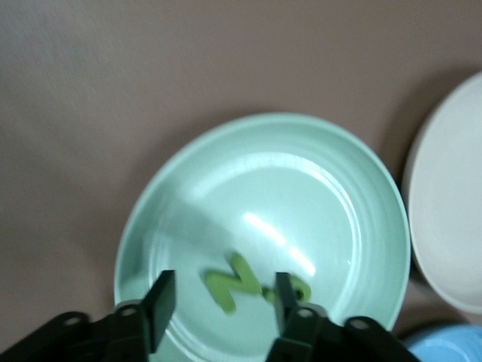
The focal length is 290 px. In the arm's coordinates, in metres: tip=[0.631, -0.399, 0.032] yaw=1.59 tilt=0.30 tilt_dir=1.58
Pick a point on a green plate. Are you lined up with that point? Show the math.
Green plate: pixel (273, 192)
Spot straight below the gripper: (215, 276)
Gap right in the image ≈ 0.043 m
Gap up in the image ≈ 0.052 m
Image right, in the arm's axes = (cos(yaw), sin(yaw)) = (cos(1.59), sin(1.59)) = (-0.019, 1.000)
Image up, in the arm's axes = (-sin(yaw), cos(yaw)) = (-1.000, -0.019)
Move = gap right · image right + gap up · image up = 0.043 · (-0.019, 1.000) + 0.052 · (-1.000, -0.019) = (-0.053, 0.042) m
Target = tip + move = (0.631, -0.399) + (-0.053, 0.042) = (0.578, -0.357) m
Length of the move = √((-0.053)² + 0.042²) = 0.068 m
Lined up (within 0.02 m)? 0.068 ≥ 0.02, so no
